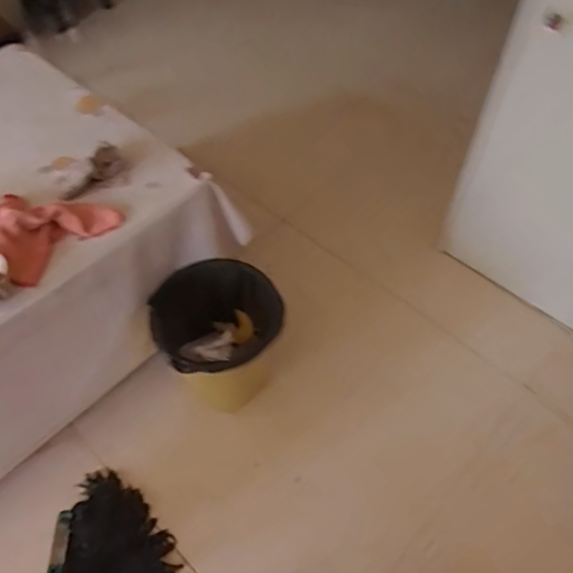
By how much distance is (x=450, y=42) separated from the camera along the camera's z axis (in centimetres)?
195.9

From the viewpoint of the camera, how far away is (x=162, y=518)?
1067mm

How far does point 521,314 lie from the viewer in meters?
1.342

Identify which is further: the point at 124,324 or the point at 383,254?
the point at 383,254

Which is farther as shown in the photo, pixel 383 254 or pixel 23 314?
pixel 383 254

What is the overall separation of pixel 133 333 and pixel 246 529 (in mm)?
450

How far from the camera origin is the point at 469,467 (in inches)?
43.59

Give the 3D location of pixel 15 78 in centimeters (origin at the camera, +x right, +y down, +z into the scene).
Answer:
(-58.5, -44.9, 113.6)

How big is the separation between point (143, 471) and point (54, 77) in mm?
885

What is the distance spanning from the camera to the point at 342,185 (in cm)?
169.4

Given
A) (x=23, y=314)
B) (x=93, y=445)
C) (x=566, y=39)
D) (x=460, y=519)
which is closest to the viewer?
(x=23, y=314)

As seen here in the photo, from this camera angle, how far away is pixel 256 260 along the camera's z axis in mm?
1384

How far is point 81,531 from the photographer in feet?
3.353

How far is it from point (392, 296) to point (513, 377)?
36.7cm

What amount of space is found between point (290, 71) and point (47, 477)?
1.850 meters

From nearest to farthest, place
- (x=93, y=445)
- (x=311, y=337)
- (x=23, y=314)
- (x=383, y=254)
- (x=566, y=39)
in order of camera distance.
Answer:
(x=23, y=314) → (x=566, y=39) → (x=93, y=445) → (x=311, y=337) → (x=383, y=254)

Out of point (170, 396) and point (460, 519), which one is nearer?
point (460, 519)

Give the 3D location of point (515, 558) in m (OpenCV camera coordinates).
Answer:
(0.433, 0.513, 0.996)

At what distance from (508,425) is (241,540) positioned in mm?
628

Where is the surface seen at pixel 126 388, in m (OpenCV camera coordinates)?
(-0.369, 0.235, 1.211)

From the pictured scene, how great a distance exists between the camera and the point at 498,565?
999mm

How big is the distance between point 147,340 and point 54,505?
38.3 centimetres

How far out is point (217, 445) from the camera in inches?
44.98
